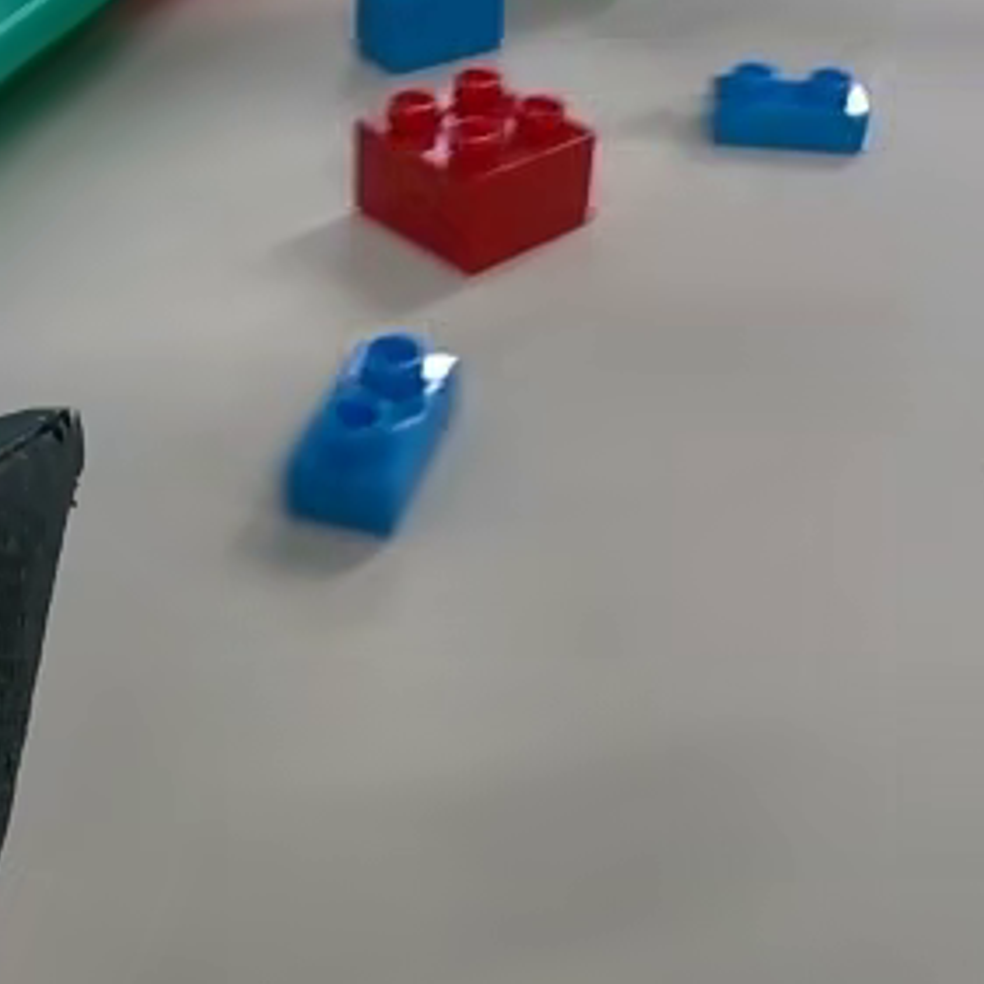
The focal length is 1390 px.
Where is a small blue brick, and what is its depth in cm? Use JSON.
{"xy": [765, 110], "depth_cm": 28.2}
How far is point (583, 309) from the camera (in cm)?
23.7
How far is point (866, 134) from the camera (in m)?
0.282
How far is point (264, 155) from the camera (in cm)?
28.0
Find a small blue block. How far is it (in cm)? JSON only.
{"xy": [358, 463], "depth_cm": 18.5}
